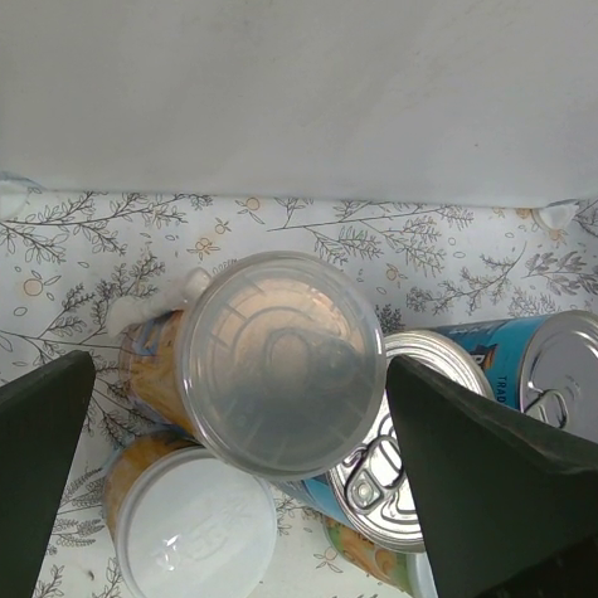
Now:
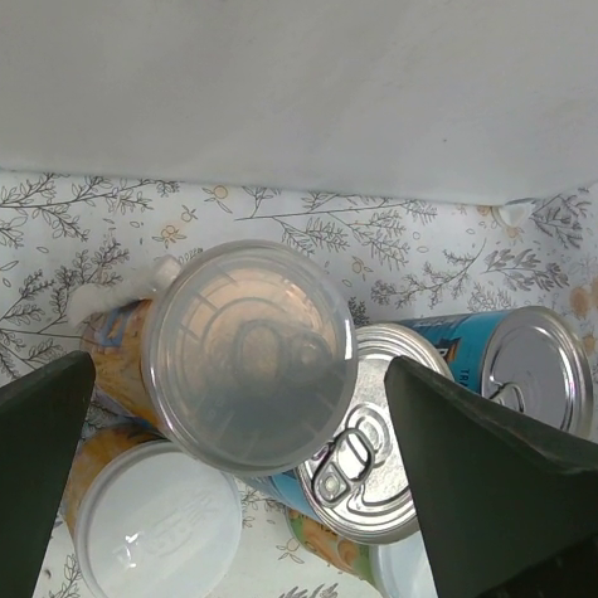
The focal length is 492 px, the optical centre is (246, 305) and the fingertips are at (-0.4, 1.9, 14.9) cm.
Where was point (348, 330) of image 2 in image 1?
[376, 337]
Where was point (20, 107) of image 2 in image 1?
[60, 131]
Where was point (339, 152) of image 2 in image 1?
[368, 161]
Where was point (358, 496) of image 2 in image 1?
[392, 504]
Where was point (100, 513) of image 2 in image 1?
[138, 516]
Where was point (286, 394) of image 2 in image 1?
[314, 400]
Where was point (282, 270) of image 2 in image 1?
[309, 279]
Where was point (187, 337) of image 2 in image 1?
[217, 346]
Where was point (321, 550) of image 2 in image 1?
[359, 560]
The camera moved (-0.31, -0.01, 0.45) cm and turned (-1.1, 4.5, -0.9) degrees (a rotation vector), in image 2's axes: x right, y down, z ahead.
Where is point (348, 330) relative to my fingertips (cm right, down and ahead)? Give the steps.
In image 1: (376, 337)
Lens distortion: small
Corrected for the turn = (376, 337) rotated by (1.1, -4.5, 0.9) degrees = (335, 329)
Shift in x = 335 − 348 = -13 px
Pixels from centre = 335 − 246 = 89 px
Depth = (focal length × move right − pixels from centre × move ahead) / shift = (492 × (-0.31) − 89 × 0.45) / (-13) = (-152.52 − 40.05) / (-13) = -192.57 / (-13) = 14.8 cm
Right of the camera = (x − centre x) × depth / focal length = (348 − 246) × 14.8 / 492 = 3.1 cm
Down from the camera = (y − centre y) × depth / focal length = (330 − 305) × 14.8 / 492 = 0.8 cm
Offset = (right, down, depth) − fingertips = (3.1, 0.8, 14.8) − (-0.4, 1.9, 14.9) = (3.5, -1.1, -0.1) cm
Is that point where the fingertips would close? maybe
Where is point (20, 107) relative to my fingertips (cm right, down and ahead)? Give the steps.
In image 1: (60, 131)
Lens distortion: small
Corrected for the turn = (60, 131) rotated by (1.1, -4.5, 0.9) degrees = (16, 111)
Shift in x = 16 − 20 = -4 px, too small to triangulate
Depth ≈ 17.9 cm
Right of the camera = (x − centre x) × depth / focal length = (20 − 246) × 17.9 / 492 = -8.2 cm
Down from the camera = (y − centre y) × depth / focal length = (107 − 305) × 17.9 / 492 = -7.2 cm
Offset = (right, down, depth) − fingertips = (-8.2, -7.2, 17.9) − (-0.4, 1.9, 14.9) = (-7.8, -9.1, 3.0) cm
Is that point where the fingertips would close? no
